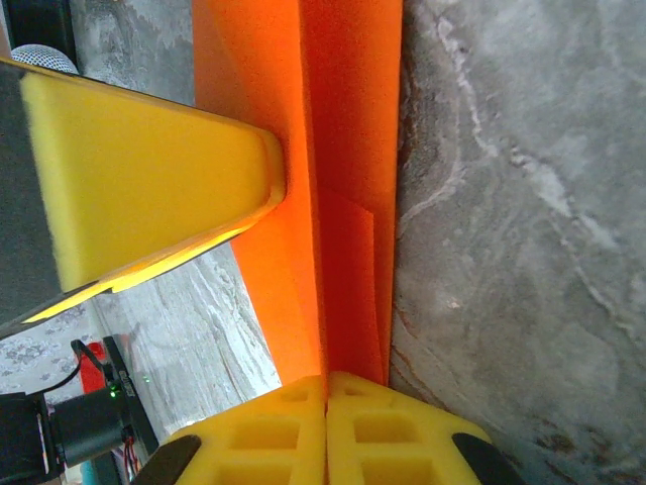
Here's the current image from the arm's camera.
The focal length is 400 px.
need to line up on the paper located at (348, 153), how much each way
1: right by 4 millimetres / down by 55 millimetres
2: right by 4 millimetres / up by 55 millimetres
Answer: 2
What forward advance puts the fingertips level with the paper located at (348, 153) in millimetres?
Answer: 7 millimetres
